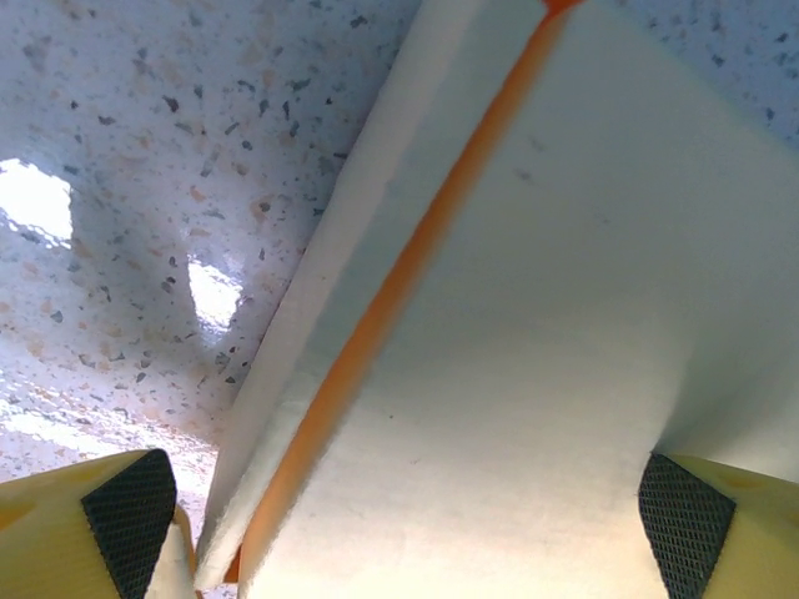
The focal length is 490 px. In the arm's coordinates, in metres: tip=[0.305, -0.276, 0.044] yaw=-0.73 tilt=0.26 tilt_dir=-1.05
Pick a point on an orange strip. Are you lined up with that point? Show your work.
Orange strip: pixel (340, 387)
Going straight down, the gripper lands at: (406, 477)
Offset right in the image ~ -0.012 m
Offset up in the image ~ 0.030 m
Image right, in the arm's axes = (cos(yaw), sin(yaw)) = (cos(-0.73), sin(-0.73)) = (0.745, -0.667)
Image up, in the arm's axes = (-sin(yaw), cos(yaw)) = (0.667, 0.745)
Move = offset right * image right + offset up * image up = -0.012 * (0.745, -0.667) + 0.030 * (0.667, 0.745) = (0.011, 0.030) m
New position = tip + move = (0.305, -0.276) + (0.011, 0.030) = (0.316, -0.246) m
Distance to move = sqrt(0.011**2 + 0.030**2) = 0.032 m
Lined up (within 0.02 m)? 0.032 >= 0.02, so no
